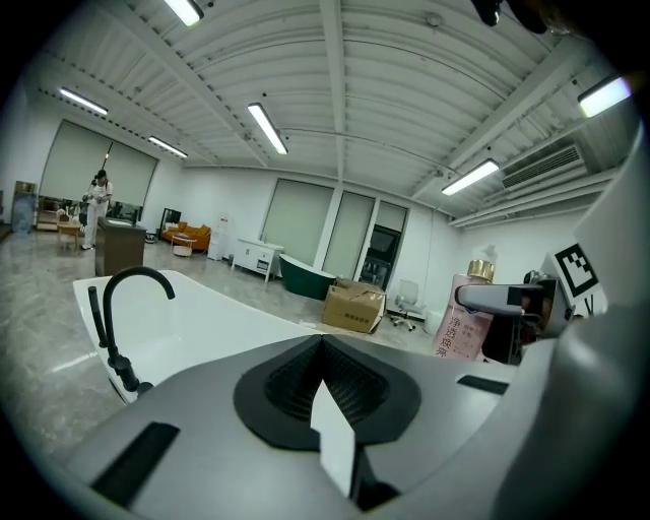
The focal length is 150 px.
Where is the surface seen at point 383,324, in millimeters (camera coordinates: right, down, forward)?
(1182, 1174, 2601)

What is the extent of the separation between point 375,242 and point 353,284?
4.679 feet

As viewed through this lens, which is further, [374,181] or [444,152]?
[374,181]

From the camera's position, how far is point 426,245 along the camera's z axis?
3.25 metres

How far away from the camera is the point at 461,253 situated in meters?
3.07

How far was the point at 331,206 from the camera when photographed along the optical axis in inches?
141.02

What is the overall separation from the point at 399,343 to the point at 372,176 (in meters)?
3.35

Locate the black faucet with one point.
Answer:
(108, 329)

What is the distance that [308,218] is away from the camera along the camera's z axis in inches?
145.40

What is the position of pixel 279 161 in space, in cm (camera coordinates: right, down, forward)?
(-99.3, -249.0, 338.2)

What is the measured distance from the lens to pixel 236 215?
3.80 metres

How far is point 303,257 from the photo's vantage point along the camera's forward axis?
12.308ft

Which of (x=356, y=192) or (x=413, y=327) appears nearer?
(x=413, y=327)

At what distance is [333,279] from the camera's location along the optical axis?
3.07m

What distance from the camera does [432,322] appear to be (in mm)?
2583

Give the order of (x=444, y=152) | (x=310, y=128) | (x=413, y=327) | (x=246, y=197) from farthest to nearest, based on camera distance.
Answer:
(x=246, y=197) > (x=413, y=327) > (x=310, y=128) > (x=444, y=152)

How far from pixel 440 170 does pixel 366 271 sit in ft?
8.40

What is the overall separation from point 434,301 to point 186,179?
8.43m
